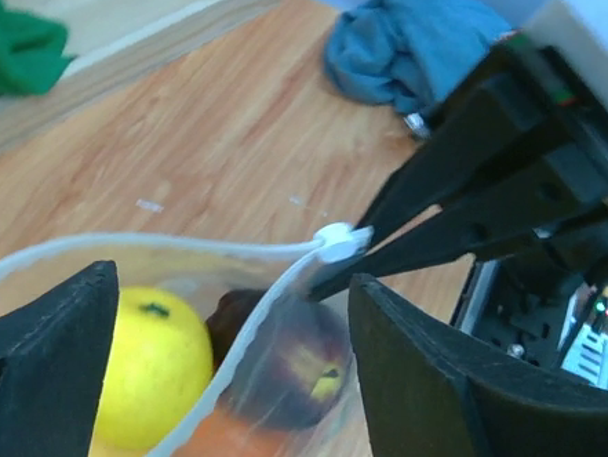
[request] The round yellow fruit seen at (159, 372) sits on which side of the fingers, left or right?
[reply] Left, judging by the image.
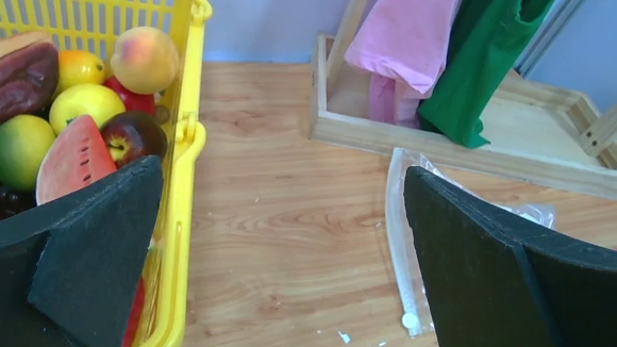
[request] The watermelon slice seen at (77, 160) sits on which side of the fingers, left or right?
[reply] Left, judging by the image.
